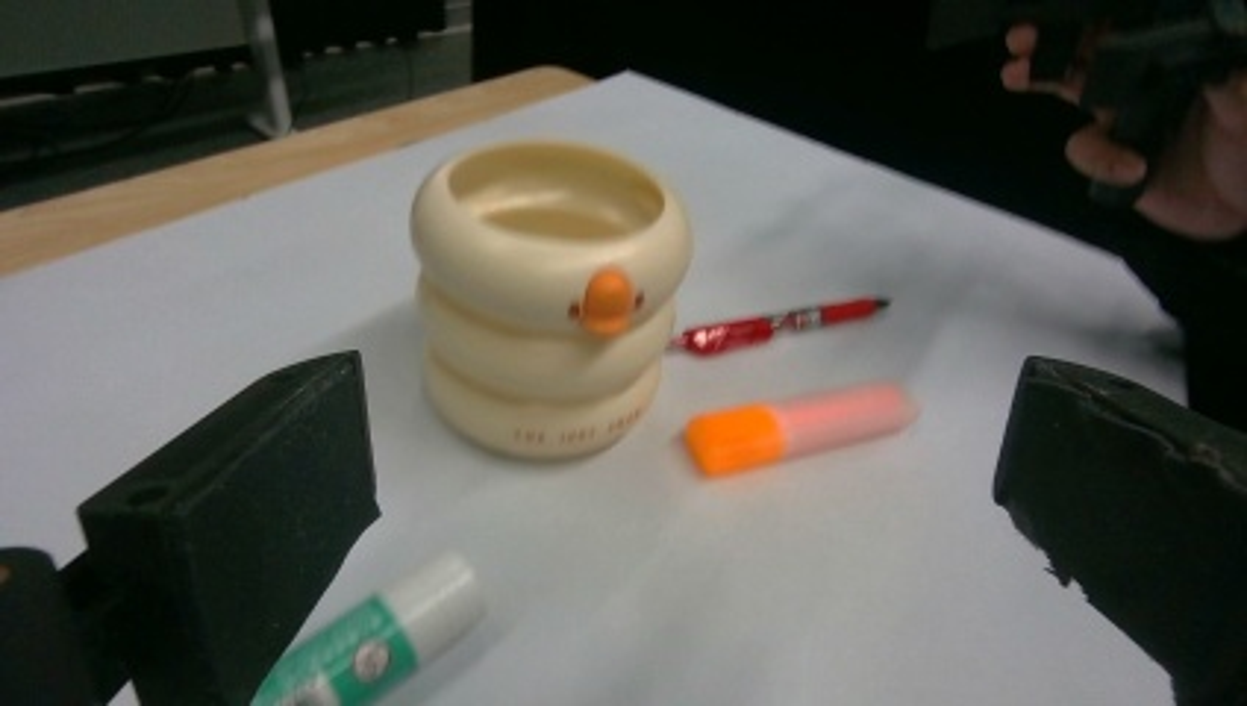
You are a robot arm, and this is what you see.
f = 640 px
Operator: Give the 3D distance separating the red pen seen at (713, 339) and the highlighter seen at (742, 436).
Robot: 0.073 meters
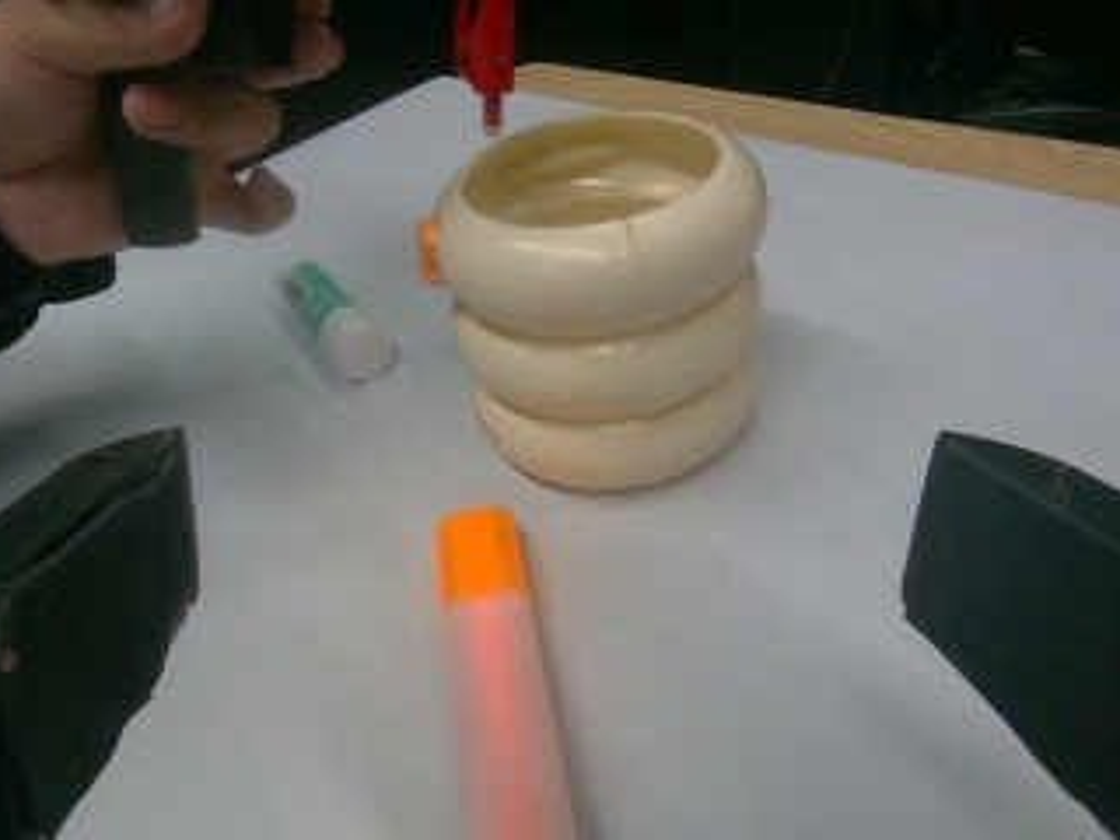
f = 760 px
Operator: Give the 3D distance separating the orange highlighter seen at (516, 789) and the red pen seen at (495, 64).
Robot: 0.186 meters
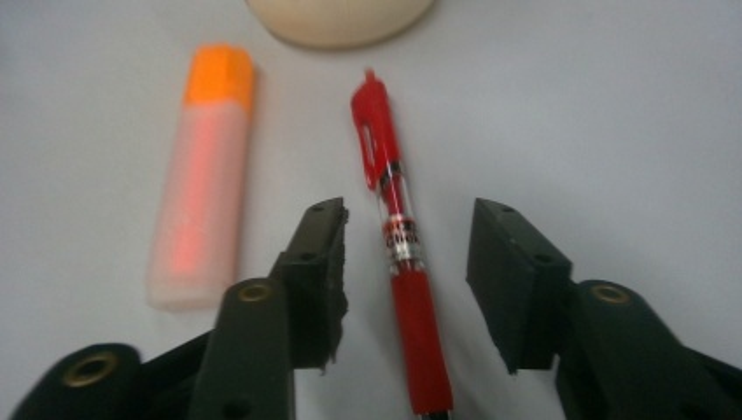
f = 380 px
Operator: Give the 3D distance separating the red pen seen at (429, 387) and the orange-capped pink highlighter seen at (191, 275).
Robot: 0.078 meters
